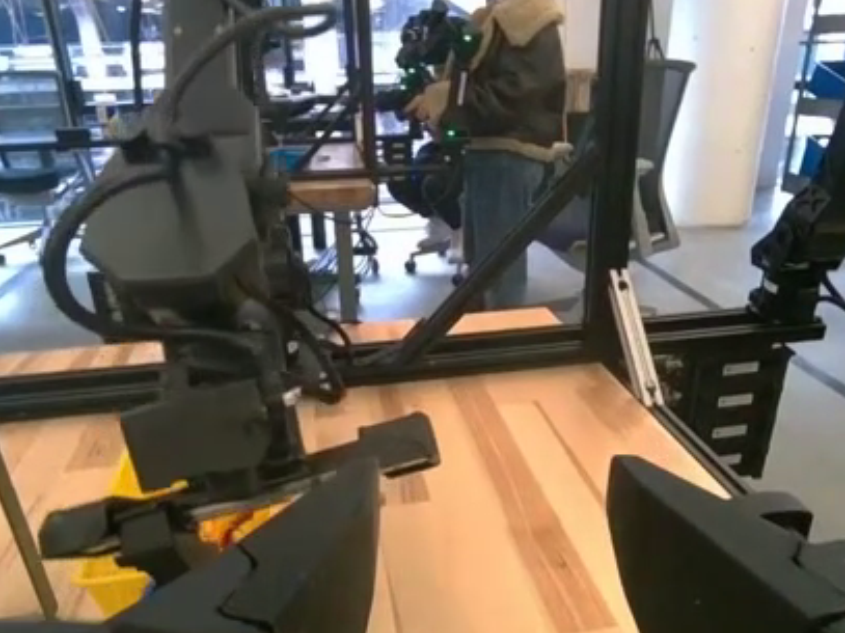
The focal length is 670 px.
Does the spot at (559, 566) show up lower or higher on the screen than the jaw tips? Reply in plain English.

In the image, the spot at (559, 566) appears lower than the jaw tips.

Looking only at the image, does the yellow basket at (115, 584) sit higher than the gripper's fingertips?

No.

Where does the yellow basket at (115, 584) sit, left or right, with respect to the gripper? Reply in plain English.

The yellow basket at (115, 584) lies to the gripper's left.

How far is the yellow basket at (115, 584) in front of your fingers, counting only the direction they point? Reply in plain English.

Ignoring sideways offset, the yellow basket at (115, 584) is ahead of the fingertips along the approach axis by 21.6 cm.

